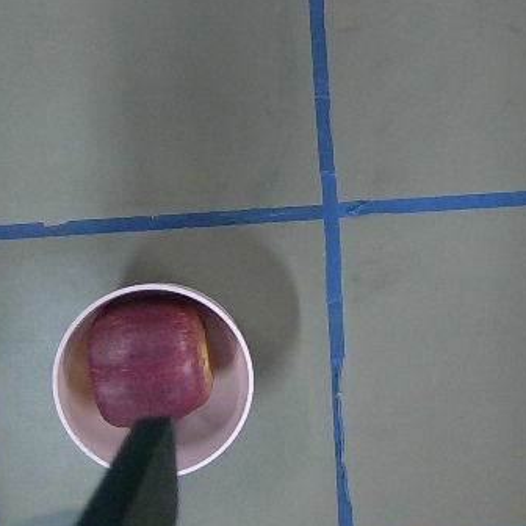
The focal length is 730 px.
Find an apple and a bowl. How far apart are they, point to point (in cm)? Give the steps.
Apple: pixel (149, 354), depth ≈ 44.4 cm
Bowl: pixel (204, 432), depth ≈ 46.9 cm
Difference in the image plane ≈ 6.4 cm
Depth difference = 46.9 - 44.4 = 2.5 cm
Distance = √(difference in the image plane² + depth difference²) = √(6.4² + 2.5²) = 6.9 cm
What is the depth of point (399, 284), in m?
0.494
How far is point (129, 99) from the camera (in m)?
0.479
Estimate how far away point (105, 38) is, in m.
0.475
